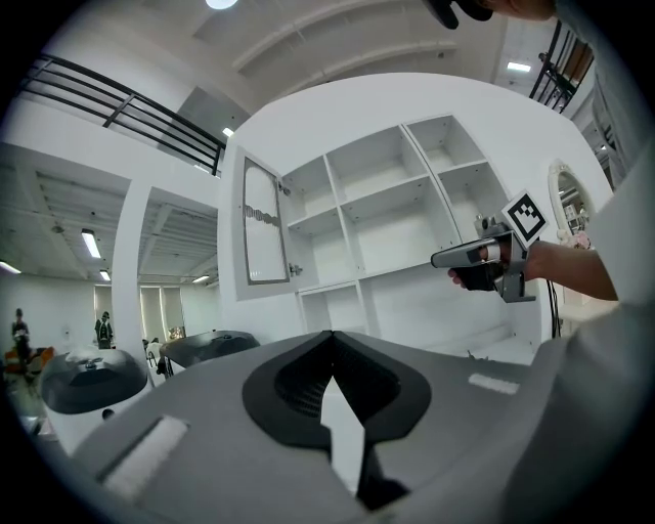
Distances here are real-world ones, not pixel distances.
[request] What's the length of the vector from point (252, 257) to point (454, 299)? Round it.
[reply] 90 centimeters.
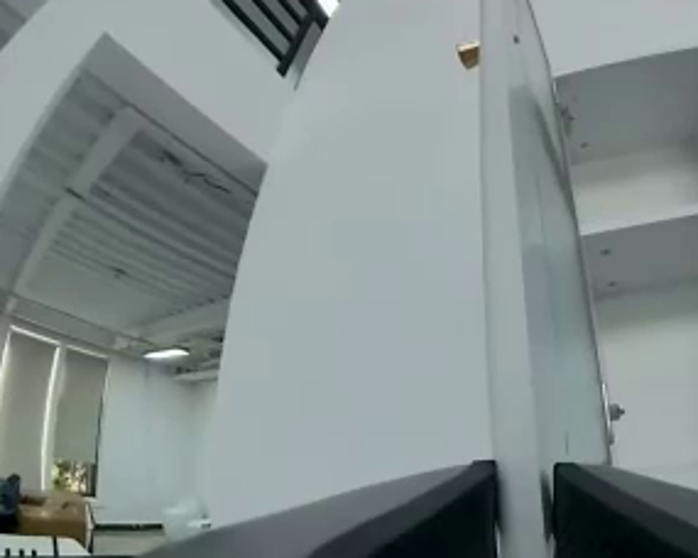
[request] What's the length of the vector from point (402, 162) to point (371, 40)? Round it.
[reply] 85 centimeters.
